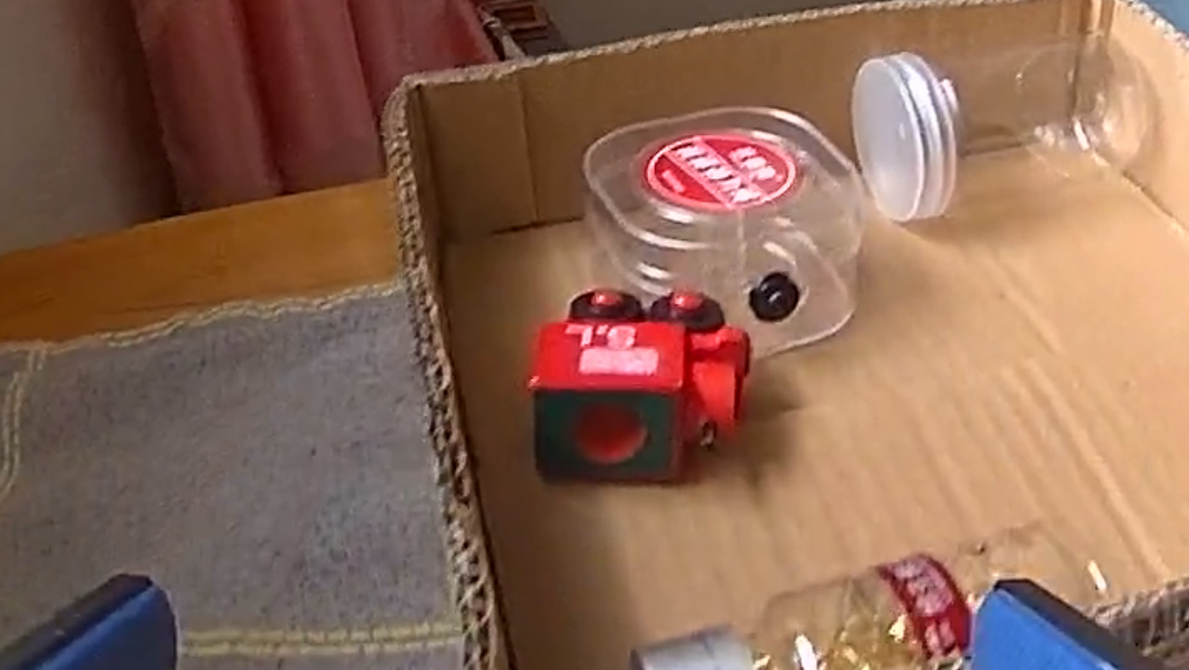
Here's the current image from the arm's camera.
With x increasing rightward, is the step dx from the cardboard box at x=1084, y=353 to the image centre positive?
no
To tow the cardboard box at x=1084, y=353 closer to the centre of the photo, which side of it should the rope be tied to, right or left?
left
